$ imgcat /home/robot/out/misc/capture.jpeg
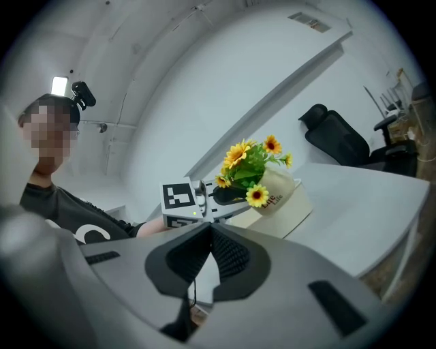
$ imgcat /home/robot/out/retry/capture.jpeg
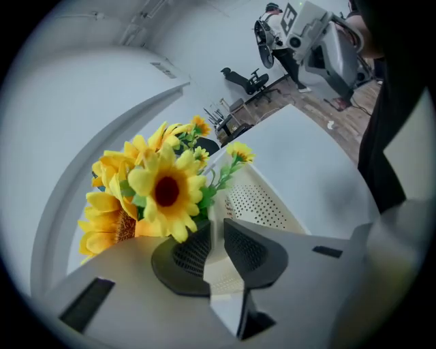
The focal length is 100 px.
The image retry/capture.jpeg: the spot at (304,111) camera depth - 1.135 m
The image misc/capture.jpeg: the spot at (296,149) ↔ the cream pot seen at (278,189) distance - 0.957 m
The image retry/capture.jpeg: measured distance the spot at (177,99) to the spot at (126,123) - 1.219 m
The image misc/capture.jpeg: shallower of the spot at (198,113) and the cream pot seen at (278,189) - The cream pot seen at (278,189)
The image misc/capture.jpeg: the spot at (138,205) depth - 1.948 m
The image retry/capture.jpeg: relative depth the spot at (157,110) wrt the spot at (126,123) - 0.382 m
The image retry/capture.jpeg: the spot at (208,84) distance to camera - 2.130 m
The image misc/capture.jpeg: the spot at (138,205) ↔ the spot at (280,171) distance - 2.646 m
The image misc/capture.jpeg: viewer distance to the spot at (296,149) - 0.839 m
